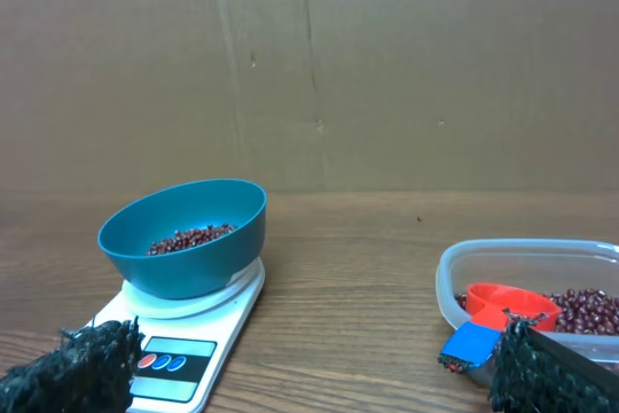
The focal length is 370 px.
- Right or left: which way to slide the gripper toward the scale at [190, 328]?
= left
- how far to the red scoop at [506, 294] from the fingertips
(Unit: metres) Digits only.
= 0.255
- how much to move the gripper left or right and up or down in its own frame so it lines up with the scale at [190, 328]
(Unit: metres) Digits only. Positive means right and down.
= -0.121, 0.173
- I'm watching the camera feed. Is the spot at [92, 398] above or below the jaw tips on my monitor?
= below
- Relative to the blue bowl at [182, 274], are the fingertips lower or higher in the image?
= lower
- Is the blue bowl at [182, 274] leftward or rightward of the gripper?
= left
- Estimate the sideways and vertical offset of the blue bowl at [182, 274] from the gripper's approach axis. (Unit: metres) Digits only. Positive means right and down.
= -0.122, 0.119
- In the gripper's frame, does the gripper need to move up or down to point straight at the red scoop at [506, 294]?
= down
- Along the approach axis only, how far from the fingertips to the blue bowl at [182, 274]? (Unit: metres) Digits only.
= 0.196
